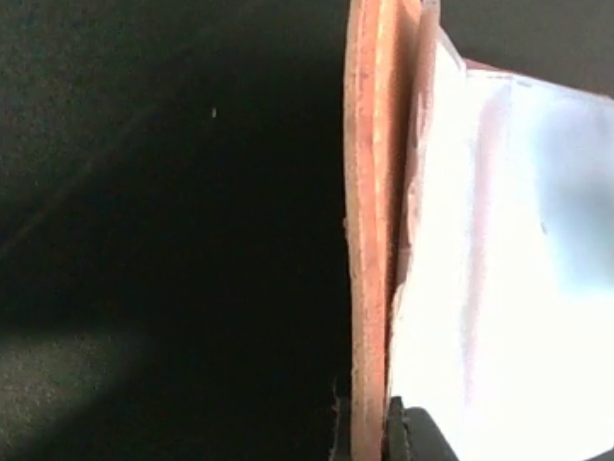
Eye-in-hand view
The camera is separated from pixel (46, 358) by 4 in.
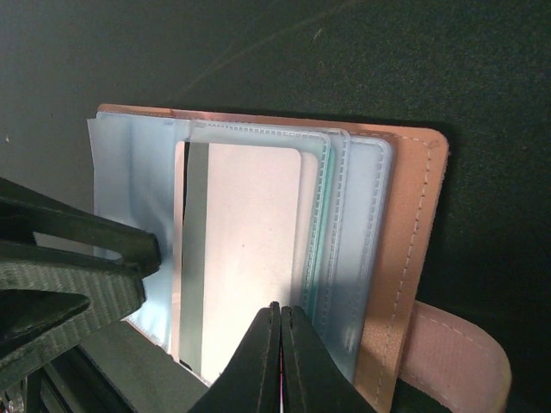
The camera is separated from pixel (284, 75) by 4 in.
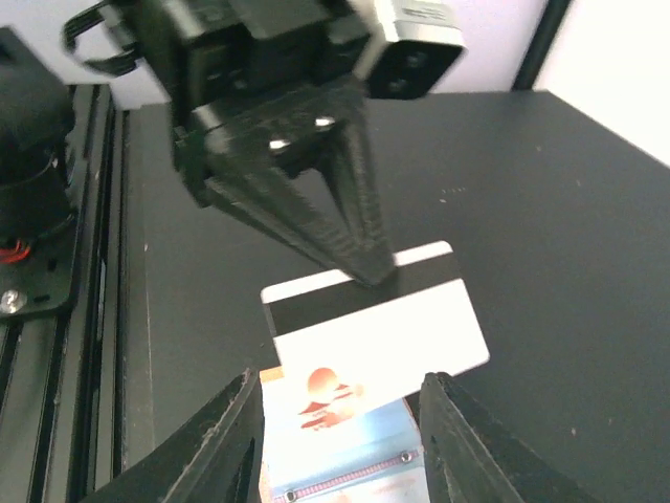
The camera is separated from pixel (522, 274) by 15 in.
